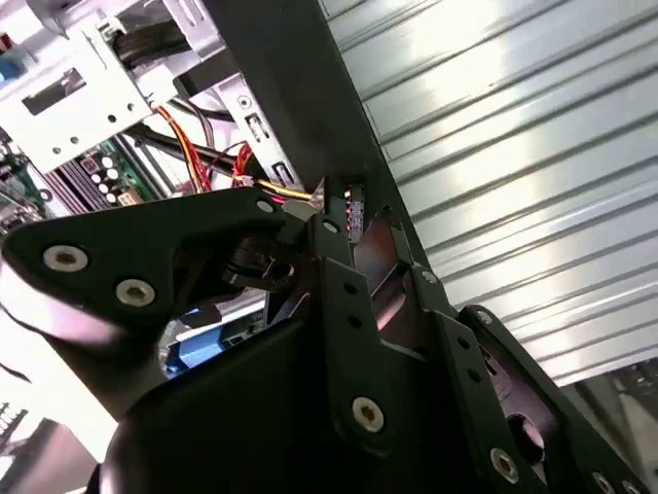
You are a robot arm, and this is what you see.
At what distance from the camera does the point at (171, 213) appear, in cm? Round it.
9 cm
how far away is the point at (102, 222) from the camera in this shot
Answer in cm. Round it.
8 cm
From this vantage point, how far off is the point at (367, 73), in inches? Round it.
12 in
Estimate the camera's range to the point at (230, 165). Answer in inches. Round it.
11 in
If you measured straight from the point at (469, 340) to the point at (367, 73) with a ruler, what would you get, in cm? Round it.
27 cm
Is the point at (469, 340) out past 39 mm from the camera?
yes
